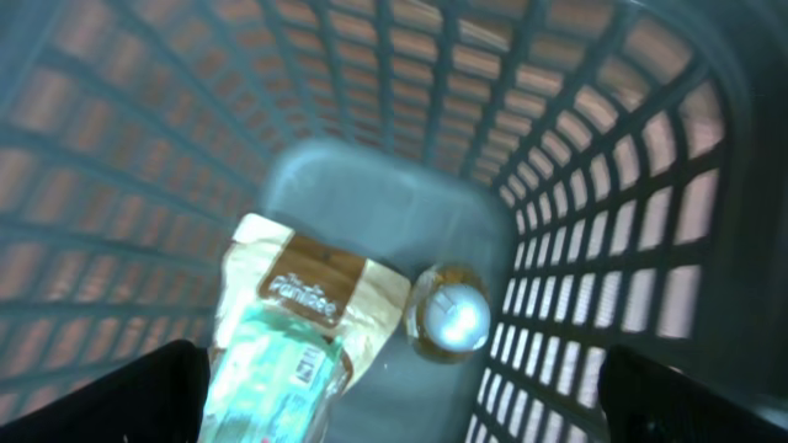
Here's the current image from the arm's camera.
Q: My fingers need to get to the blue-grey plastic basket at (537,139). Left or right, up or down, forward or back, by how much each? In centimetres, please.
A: right: 9.0, then up: 0.8, then forward: 18.0
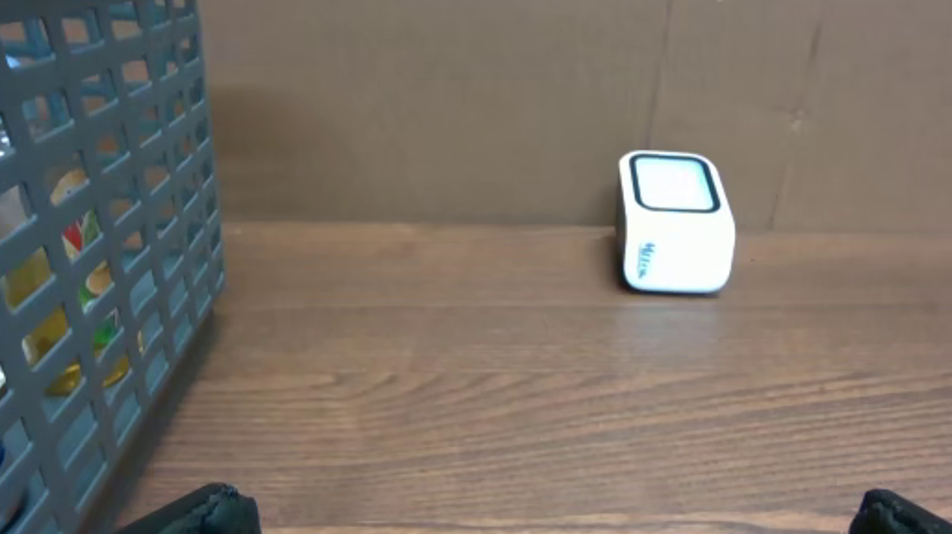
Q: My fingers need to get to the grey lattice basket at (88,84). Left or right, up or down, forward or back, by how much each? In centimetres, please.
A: left: 18.3, then up: 4.7, then forward: 18.4
